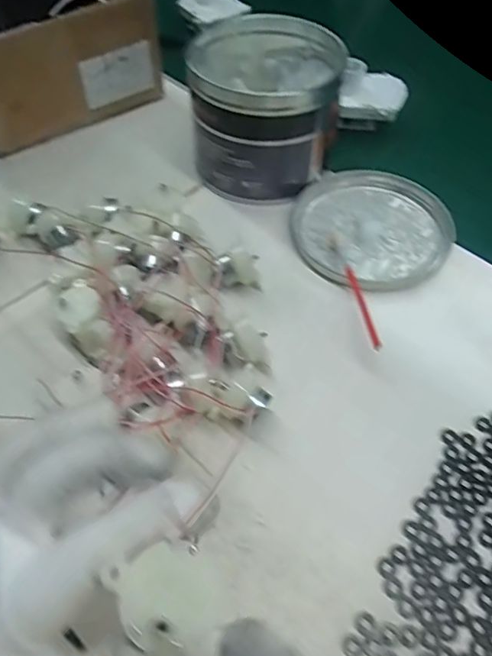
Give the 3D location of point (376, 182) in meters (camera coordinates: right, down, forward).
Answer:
(0.117, -0.131, 0.460)

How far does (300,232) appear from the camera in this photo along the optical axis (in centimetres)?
43.2

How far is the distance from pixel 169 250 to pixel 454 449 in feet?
0.782

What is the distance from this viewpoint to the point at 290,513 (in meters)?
0.297

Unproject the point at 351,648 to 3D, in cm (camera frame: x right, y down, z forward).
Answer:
(5.3, 16.2, 25.7)

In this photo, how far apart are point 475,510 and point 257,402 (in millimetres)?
142

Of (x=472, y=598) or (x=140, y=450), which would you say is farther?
(x=472, y=598)

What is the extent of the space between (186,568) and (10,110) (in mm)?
440

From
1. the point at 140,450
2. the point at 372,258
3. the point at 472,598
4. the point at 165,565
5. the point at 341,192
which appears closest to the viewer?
the point at 165,565

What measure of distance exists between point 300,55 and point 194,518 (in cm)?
43.2

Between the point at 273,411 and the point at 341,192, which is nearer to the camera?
the point at 273,411

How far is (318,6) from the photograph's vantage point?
3.617ft

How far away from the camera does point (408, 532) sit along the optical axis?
29.0 cm

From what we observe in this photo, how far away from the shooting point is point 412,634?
0.260 meters

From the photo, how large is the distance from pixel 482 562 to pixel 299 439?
0.121 meters

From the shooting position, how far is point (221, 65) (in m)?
0.471

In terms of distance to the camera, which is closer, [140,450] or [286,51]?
[140,450]

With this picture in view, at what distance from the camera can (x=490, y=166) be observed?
0.943 metres

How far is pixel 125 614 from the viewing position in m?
0.154

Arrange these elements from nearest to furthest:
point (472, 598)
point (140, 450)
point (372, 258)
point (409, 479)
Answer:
point (140, 450) → point (472, 598) → point (409, 479) → point (372, 258)

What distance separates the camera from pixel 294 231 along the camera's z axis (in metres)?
0.433

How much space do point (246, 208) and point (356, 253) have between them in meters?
0.106

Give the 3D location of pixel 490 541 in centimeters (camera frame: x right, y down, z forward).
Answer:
(13.8, 12.0, 28.7)
